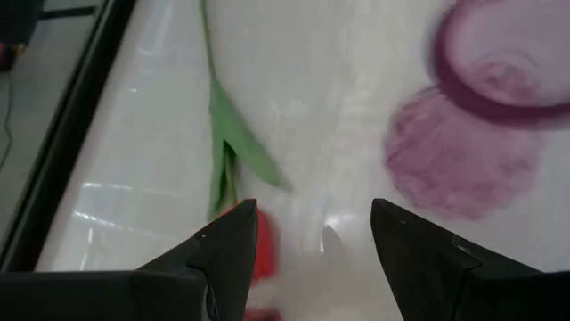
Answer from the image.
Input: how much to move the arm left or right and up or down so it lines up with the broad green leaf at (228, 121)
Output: Shift it 2.1 inches to the left and 0.5 inches up.
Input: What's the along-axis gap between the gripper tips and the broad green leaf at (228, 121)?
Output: 4.4 inches or so.
